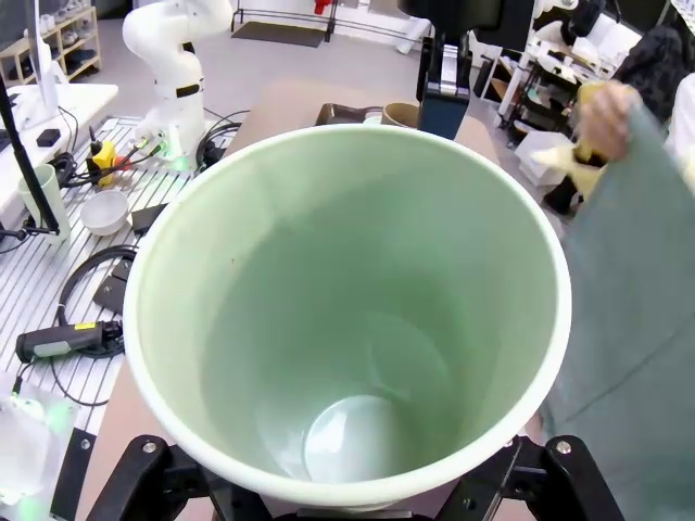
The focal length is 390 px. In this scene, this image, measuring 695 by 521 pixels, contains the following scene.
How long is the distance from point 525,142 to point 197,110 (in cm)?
234.9

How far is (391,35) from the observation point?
3633 mm

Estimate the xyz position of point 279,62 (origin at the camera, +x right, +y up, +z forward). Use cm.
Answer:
(-59.6, 179.8, 302.1)

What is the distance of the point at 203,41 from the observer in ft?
10.440

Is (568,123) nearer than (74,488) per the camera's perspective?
No

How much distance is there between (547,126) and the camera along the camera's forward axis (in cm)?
266.3

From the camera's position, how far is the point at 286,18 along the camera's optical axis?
11.634ft

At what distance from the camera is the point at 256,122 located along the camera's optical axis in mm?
802

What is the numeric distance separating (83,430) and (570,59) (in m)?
3.565

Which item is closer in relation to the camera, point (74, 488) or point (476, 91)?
point (74, 488)

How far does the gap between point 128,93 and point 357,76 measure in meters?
1.876

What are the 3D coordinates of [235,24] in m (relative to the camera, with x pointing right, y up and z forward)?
(-1.235, 2.682, 3.558)

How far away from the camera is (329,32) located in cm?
354.5

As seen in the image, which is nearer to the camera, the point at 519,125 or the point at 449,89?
the point at 449,89

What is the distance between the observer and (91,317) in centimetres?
60.0

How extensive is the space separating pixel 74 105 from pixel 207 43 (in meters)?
2.854

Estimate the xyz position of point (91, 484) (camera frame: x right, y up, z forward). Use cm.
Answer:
(-28.9, -24.0, 32.7)

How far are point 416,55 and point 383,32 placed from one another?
43.3 centimetres

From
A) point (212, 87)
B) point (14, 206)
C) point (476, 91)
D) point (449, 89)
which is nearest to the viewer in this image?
point (449, 89)

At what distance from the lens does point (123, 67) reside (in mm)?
2700

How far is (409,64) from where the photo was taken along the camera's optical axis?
136.50 inches

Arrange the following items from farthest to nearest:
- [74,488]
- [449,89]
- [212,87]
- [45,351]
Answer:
[212,87], [45,351], [74,488], [449,89]

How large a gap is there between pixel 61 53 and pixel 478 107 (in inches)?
137.78
